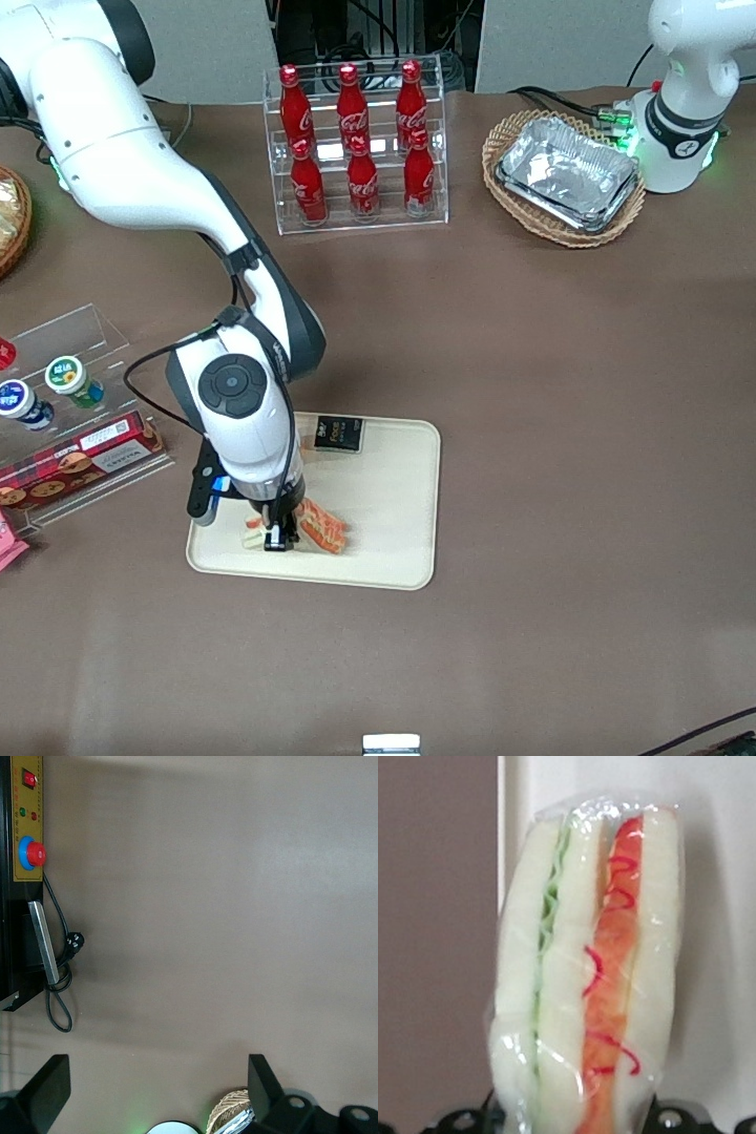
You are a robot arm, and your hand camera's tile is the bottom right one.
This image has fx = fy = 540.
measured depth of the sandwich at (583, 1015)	129 mm.
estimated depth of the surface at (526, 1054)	128 mm.
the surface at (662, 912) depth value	147 mm.
